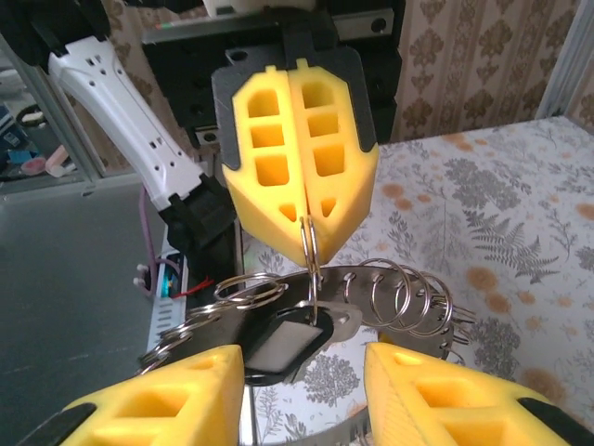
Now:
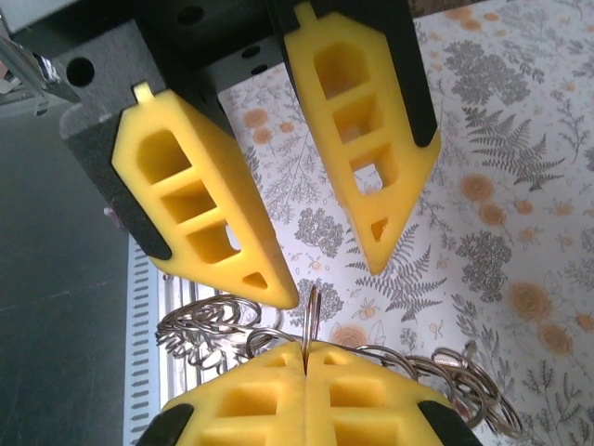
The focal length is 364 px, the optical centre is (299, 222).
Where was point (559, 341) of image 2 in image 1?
hidden
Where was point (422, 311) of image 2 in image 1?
hidden
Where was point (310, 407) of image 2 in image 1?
on the gripper
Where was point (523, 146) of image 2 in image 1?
[520, 245]
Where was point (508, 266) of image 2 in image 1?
[518, 351]
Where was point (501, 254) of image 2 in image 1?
[510, 340]
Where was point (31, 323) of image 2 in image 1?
[42, 386]
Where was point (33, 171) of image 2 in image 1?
[71, 242]
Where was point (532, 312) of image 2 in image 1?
[547, 399]
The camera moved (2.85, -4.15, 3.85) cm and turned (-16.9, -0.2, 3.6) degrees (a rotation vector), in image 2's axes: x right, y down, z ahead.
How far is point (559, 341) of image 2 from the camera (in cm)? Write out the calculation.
Same point in image 1: hidden, so can't triangulate
Estimated depth ≈ 35.7 cm
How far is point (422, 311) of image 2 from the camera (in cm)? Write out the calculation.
Same point in image 1: hidden, so can't triangulate
Estimated depth ≈ 38.8 cm
